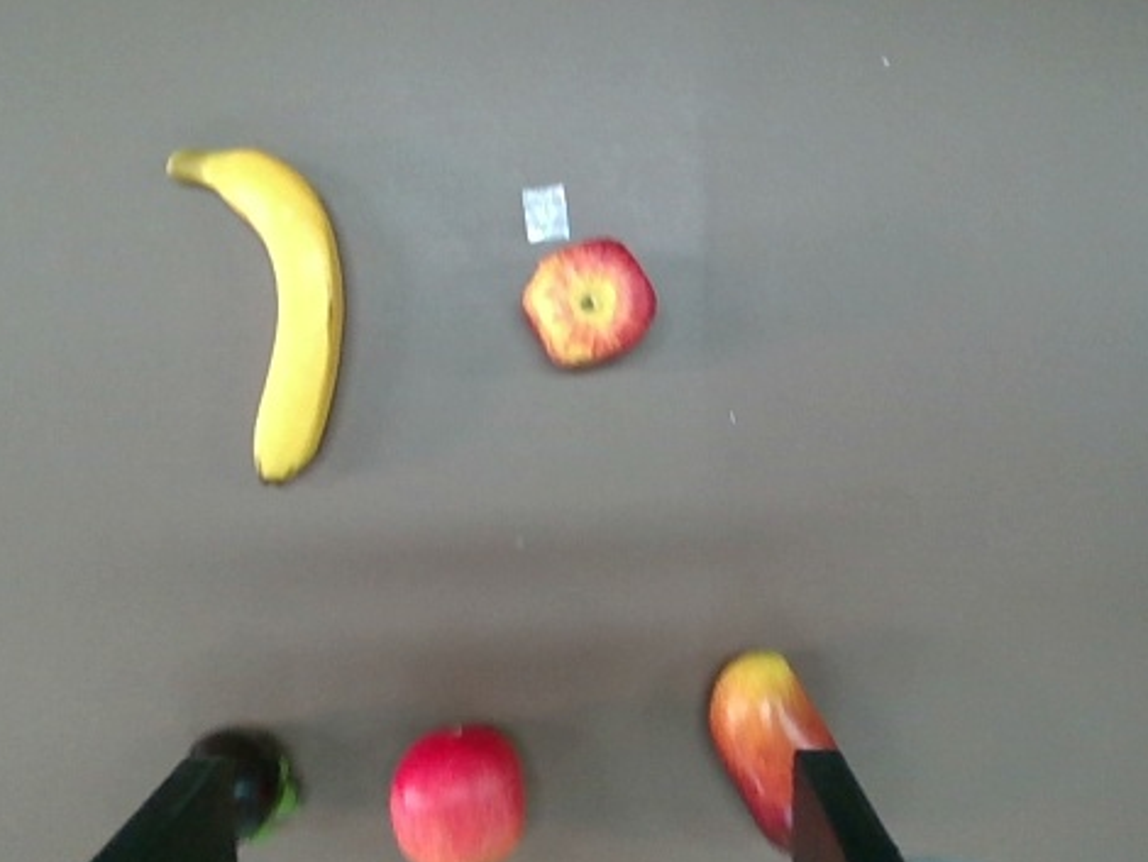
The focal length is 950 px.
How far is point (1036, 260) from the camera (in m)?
0.558
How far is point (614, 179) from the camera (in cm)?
54.3
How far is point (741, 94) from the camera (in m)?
0.541
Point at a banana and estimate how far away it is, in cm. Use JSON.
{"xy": [260, 186], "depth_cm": 51.1}
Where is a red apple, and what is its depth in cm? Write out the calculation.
Position in the image: (455, 799)
Edges: (389, 804), (523, 804)
Size in the image = 523 - 389 = 134 px
Physical size ≈ 7.4 cm
Distance = focal length * physical size / size in the image = 950 * 7.4 / 134 = 52.5 cm
